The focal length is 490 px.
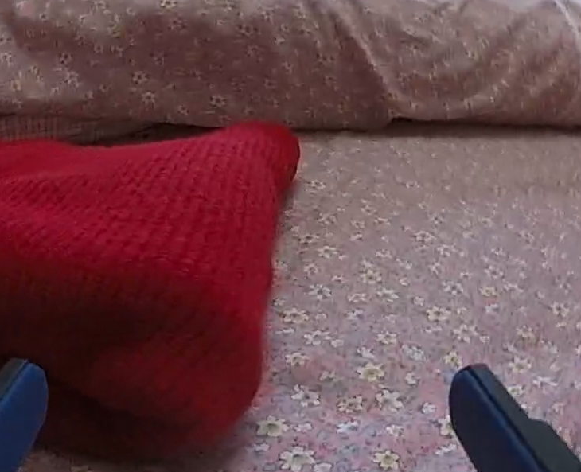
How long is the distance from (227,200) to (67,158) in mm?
88

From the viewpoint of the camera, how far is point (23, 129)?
39.3 centimetres

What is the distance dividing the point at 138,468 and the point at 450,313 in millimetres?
163

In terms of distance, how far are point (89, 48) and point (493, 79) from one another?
1.240 feet

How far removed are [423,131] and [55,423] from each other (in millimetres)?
401

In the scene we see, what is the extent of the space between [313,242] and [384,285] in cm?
5.5

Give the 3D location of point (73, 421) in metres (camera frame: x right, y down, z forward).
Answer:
(-0.077, 0.068, 0.155)

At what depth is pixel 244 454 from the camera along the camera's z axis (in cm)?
16.7

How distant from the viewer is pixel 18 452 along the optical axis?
0.09 metres

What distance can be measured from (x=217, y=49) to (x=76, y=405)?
323mm

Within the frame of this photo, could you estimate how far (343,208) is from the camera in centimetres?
32.5

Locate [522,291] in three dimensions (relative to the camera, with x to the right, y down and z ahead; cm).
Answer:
(13.0, 3.1, 25.0)

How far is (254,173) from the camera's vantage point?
0.22 m

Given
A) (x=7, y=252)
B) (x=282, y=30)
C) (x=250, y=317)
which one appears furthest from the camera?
(x=282, y=30)

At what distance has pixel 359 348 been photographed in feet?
0.71

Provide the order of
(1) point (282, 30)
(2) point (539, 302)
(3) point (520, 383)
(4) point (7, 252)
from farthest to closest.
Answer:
(1) point (282, 30)
(2) point (539, 302)
(3) point (520, 383)
(4) point (7, 252)

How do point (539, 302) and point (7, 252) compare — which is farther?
point (539, 302)

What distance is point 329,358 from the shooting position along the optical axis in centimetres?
21.1

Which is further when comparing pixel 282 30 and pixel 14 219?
pixel 282 30

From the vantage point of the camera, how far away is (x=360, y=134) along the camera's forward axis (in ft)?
1.44

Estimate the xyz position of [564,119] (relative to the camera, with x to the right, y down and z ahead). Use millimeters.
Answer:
(305, -124, 466)

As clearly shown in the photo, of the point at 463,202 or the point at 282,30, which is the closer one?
the point at 463,202

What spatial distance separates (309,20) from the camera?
0.40m
